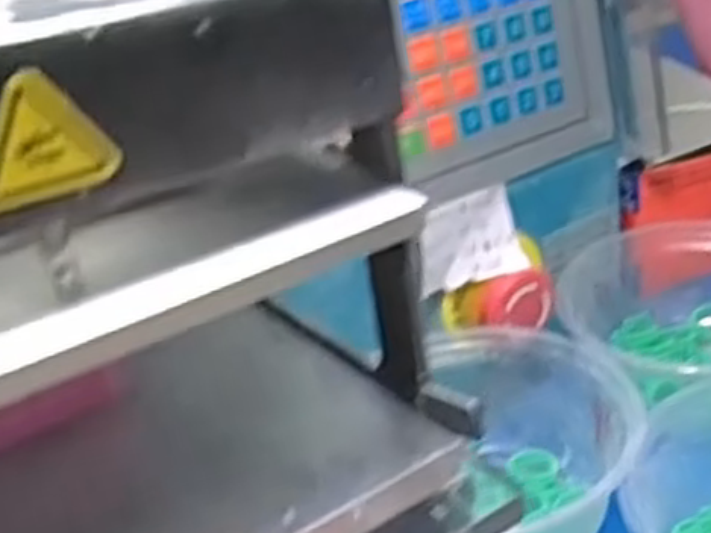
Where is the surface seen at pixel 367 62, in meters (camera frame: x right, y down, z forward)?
(0.004, -0.040, 0.222)

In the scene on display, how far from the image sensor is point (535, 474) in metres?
0.456

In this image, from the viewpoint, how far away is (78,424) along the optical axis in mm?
286

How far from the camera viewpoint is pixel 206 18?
0.663ft

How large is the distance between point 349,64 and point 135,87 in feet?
0.137

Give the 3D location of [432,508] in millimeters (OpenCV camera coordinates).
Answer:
(17, 54, 243)

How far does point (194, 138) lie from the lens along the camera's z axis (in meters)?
0.208

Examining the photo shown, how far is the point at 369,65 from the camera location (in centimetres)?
22.3

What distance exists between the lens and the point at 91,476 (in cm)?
27.0

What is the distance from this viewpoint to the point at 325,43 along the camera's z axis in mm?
216

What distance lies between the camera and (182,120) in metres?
0.206

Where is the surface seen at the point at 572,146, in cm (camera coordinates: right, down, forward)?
(10.1, -5.7, 50.0)

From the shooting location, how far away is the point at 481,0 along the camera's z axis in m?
0.461

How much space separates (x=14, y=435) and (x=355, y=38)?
0.134m

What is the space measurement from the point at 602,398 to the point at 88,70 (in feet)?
0.970

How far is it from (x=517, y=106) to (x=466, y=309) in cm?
9.4
